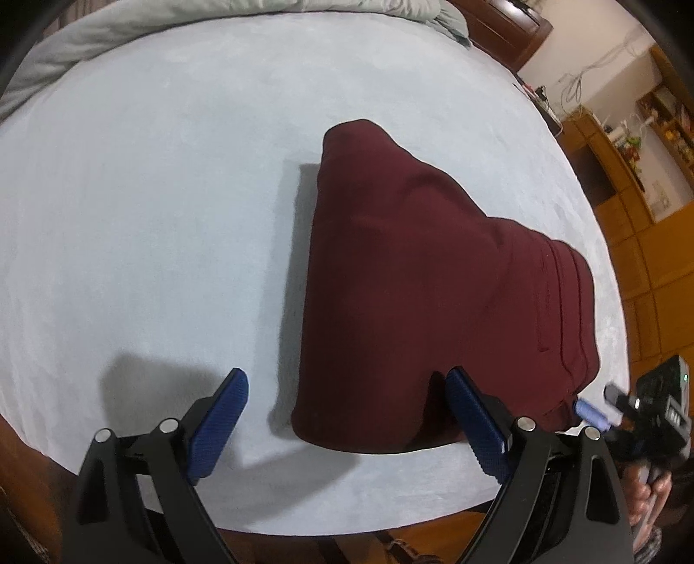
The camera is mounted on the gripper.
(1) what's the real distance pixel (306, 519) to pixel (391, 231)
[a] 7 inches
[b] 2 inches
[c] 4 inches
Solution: a
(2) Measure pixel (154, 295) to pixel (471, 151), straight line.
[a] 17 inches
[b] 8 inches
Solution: a
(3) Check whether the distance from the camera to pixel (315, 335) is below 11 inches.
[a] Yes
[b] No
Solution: a
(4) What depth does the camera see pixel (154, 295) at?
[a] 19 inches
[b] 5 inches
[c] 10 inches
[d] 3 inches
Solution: b
